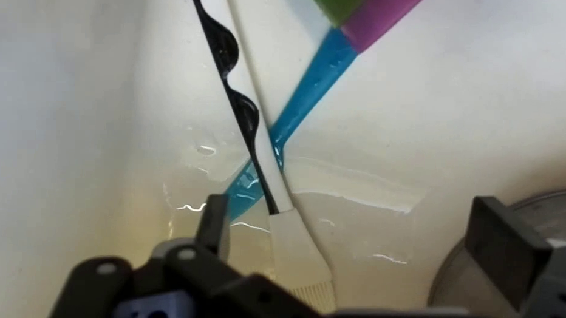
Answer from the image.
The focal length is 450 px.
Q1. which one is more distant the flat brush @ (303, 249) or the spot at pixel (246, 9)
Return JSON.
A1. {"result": "flat brush @ (303, 249)"}

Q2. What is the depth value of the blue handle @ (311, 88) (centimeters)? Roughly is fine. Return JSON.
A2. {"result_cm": 28}

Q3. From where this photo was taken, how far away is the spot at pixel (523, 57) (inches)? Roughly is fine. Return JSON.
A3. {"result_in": 11}

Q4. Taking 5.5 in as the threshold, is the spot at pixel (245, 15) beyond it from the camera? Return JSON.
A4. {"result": true}

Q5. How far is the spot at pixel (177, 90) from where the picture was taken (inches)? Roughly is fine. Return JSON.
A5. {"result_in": 11}

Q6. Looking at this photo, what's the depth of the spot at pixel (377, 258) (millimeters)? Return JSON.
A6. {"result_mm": 316}

